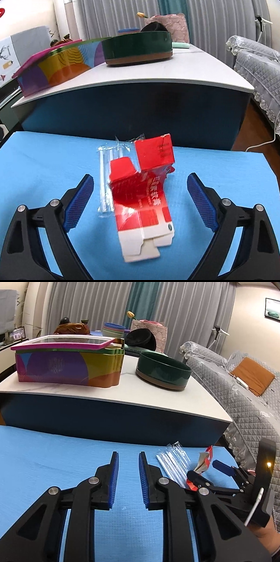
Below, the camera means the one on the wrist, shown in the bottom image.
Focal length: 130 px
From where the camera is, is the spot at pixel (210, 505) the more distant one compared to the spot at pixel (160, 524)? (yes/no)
no
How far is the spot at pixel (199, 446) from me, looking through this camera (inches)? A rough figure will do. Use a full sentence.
Looking through the camera, the spot at pixel (199, 446) is about 13 inches away.
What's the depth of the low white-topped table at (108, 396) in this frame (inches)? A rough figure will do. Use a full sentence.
Relative to the camera, the low white-topped table at (108, 396) sits at a depth of 9 inches.
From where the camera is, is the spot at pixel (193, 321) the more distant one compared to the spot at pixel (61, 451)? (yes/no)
yes
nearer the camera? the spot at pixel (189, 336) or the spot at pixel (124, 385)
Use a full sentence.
In this photo, of the spot at pixel (189, 336) and the spot at pixel (124, 385), the one closer to the camera is the spot at pixel (124, 385).
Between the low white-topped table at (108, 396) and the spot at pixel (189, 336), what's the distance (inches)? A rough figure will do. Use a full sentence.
The distance of the low white-topped table at (108, 396) from the spot at pixel (189, 336) is about 86 inches.
